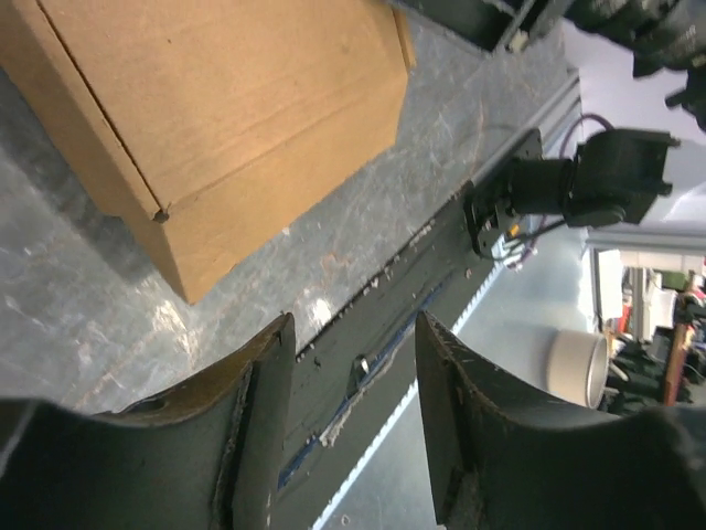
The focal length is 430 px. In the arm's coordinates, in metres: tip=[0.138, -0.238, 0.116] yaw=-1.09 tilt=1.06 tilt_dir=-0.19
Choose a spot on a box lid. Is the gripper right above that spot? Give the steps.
Box lid: at (202, 85)
Spot straight below the gripper: (195, 289)
Error right in the image ≈ -0.021 m
Error up in the image ≈ 0.084 m
Image right, in the arm's axes = (cos(yaw), sin(yaw)) = (cos(-1.09), sin(-1.09)) = (0.462, -0.887)
Image up, in the arm's axes = (-sin(yaw), cos(yaw)) = (0.887, 0.462)
Move = error right * image right + error up * image up = -0.021 * (0.462, -0.887) + 0.084 * (0.887, 0.462) = (0.065, 0.057) m
Target = tip + move = (0.138, -0.238) + (0.065, 0.057) = (0.203, -0.181) m
Length of the move = sqrt(0.065^2 + 0.057^2) = 0.086 m
Lined up (within 0.02 m)? 0.086 >= 0.02, so no
